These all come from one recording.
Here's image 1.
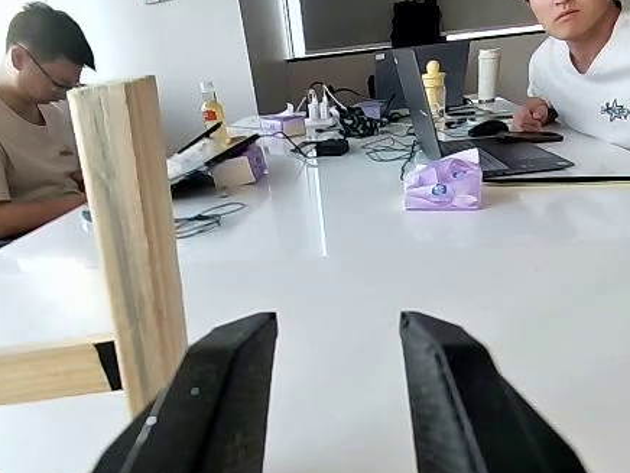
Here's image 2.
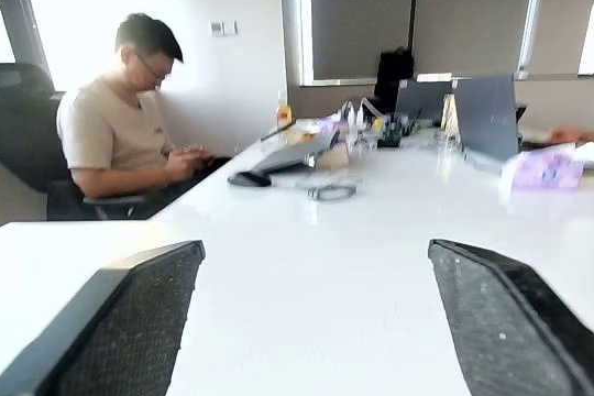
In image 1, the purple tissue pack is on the right.
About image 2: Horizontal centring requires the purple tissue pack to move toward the left.
